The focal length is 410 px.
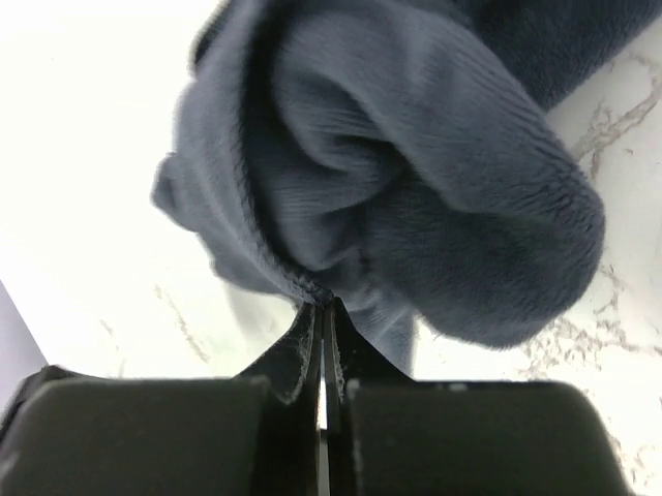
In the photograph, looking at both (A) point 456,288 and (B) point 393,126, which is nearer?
(B) point 393,126

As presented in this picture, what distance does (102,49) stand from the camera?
0.824 ft

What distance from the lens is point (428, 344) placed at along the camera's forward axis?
0.633 ft

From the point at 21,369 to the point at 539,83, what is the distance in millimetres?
856

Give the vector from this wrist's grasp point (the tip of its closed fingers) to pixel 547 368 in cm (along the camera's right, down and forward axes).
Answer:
(9.1, 2.8, 1.4)

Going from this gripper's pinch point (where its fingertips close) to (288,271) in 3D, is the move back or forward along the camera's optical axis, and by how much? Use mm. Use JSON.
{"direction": "back", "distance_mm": 22}

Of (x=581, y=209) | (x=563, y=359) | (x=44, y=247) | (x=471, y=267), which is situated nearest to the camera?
(x=581, y=209)

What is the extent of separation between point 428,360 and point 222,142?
0.469 ft

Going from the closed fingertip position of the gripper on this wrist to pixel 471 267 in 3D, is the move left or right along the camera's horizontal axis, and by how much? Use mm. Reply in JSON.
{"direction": "right", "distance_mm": 46}

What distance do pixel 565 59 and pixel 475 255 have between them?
0.062 metres

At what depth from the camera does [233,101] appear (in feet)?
0.354

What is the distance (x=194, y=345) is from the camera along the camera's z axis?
33.3 cm

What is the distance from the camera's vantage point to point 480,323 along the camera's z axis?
0.419 ft

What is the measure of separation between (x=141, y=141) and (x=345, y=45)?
0.690ft

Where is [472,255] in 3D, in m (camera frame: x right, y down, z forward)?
(0.044, 0.002, 0.124)

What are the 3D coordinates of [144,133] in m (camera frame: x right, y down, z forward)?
(-0.120, -0.075, 0.261)

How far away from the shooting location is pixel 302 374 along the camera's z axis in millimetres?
80

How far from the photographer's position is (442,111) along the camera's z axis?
3.68 inches

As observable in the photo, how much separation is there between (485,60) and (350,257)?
0.073 metres

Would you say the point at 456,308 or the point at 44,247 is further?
the point at 44,247

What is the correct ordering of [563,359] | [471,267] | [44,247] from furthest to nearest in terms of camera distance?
1. [44,247]
2. [563,359]
3. [471,267]

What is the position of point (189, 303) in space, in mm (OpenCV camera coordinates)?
(-107, 42, 311)

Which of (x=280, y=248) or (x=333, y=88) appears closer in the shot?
(x=333, y=88)

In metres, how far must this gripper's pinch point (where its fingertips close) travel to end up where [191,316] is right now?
0.201

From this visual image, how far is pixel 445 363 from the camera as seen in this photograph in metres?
0.192

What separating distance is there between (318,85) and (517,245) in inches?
2.79

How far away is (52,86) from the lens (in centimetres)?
30.5
